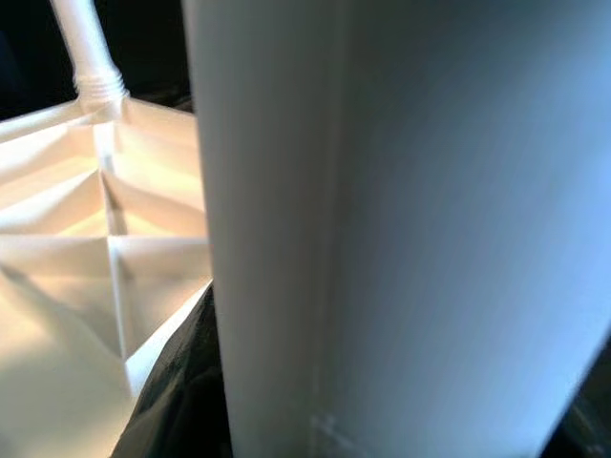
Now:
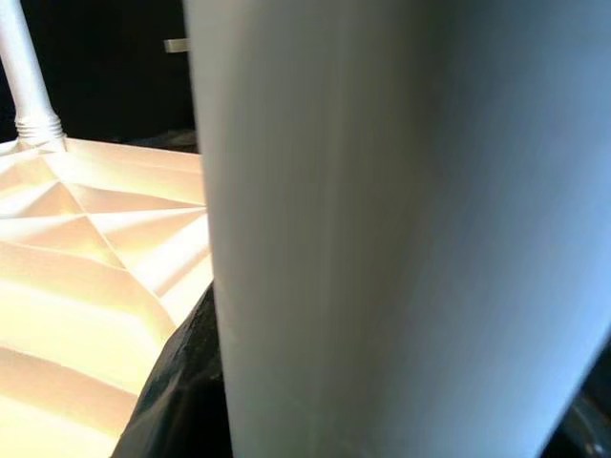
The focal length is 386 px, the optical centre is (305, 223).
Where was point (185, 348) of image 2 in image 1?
on the gripper
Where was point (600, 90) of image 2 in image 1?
out of view
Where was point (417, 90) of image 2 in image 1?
out of view
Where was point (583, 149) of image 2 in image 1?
out of view
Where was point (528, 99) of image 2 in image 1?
out of view
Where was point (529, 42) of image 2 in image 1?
out of view
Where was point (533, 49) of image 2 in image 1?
out of view
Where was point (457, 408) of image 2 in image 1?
out of view
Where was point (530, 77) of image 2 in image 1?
out of view
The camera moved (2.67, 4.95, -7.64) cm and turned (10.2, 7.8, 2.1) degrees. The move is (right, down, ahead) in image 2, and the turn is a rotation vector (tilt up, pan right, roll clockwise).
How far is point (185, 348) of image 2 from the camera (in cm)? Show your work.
In image 1: it moves with the camera, so can't triangulate
Estimated depth ≈ 6.7 cm
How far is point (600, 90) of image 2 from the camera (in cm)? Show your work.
In image 1: out of view, so can't triangulate
Estimated depth ≈ 4.5 cm
